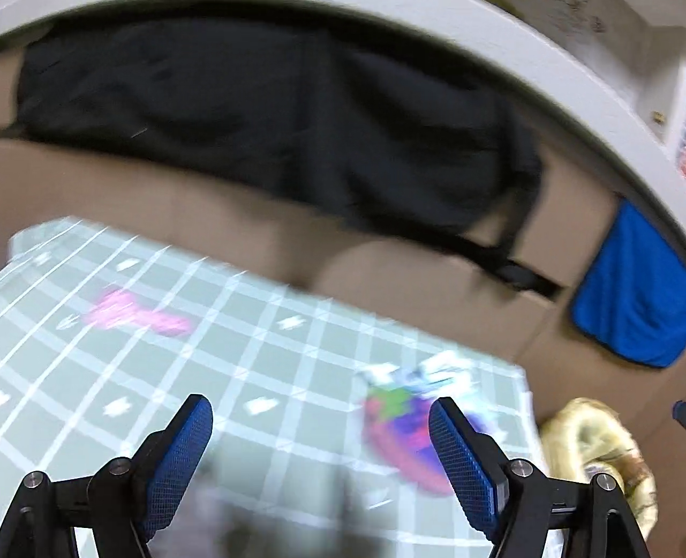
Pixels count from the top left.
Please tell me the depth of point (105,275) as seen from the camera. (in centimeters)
27 cm or so.
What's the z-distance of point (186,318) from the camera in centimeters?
Around 27 cm.
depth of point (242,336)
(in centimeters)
Close to 27 cm.
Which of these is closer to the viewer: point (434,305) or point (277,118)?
Point (277,118) is nearer the lens.
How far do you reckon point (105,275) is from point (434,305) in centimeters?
~35 cm
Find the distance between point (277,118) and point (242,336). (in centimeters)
It's about 19 cm.
